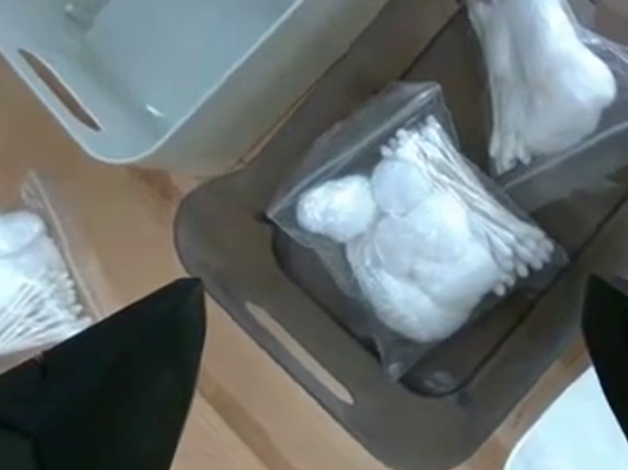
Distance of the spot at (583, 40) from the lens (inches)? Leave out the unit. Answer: 8.5
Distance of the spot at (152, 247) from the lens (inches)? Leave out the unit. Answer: 13.0
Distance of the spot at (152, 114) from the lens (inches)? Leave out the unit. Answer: 13.3
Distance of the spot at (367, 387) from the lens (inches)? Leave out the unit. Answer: 11.4
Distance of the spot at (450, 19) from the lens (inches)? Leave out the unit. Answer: 11.6
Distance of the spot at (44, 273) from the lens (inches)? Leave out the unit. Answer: 13.4
